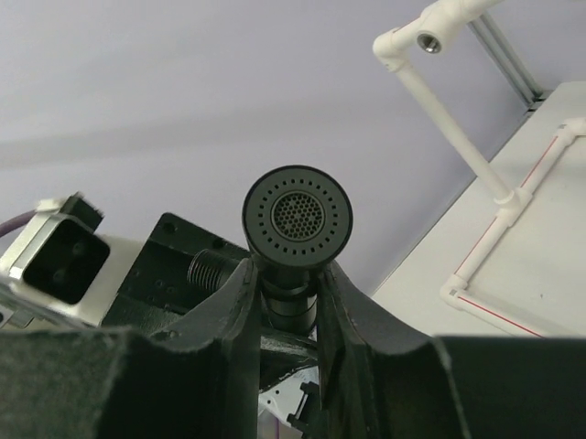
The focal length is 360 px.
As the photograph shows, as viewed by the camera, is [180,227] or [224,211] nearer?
[180,227]

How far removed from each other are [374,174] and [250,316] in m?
0.726

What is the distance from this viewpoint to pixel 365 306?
0.091m

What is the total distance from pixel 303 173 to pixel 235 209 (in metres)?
0.645

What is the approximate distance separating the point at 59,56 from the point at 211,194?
0.346 metres

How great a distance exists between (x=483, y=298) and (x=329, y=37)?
552 millimetres

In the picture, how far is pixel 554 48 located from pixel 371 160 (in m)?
0.413

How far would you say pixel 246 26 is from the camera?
656mm

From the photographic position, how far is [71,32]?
1.969 feet

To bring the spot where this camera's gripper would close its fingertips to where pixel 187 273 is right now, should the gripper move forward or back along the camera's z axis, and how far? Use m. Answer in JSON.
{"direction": "forward", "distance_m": 0.052}

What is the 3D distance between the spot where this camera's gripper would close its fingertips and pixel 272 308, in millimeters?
19

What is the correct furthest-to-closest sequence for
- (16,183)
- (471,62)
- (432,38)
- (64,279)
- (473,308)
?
(471,62), (16,183), (473,308), (432,38), (64,279)

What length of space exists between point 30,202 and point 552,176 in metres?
0.939

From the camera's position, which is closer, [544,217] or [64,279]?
[64,279]

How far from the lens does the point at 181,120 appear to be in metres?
0.671

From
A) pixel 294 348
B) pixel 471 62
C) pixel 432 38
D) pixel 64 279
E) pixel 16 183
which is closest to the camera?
pixel 294 348

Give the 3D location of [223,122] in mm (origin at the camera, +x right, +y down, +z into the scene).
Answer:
(-135, -197, 688)

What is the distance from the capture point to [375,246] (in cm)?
82.5

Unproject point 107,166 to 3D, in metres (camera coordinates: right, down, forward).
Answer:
(-0.349, -0.107, 0.665)

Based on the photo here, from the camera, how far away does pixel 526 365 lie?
0.103 ft

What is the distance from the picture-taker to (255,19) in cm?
65.6

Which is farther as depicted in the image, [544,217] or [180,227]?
[544,217]

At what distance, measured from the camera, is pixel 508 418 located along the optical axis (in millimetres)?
29

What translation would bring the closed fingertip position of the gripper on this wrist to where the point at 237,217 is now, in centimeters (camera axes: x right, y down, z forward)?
(-11.5, -3.1, 59.0)

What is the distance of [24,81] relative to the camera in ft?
1.980

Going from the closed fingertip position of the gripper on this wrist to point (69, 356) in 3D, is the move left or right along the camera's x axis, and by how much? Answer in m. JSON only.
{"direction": "left", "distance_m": 0.019}

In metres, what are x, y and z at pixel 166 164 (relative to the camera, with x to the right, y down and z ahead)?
(-0.246, -0.115, 0.685)
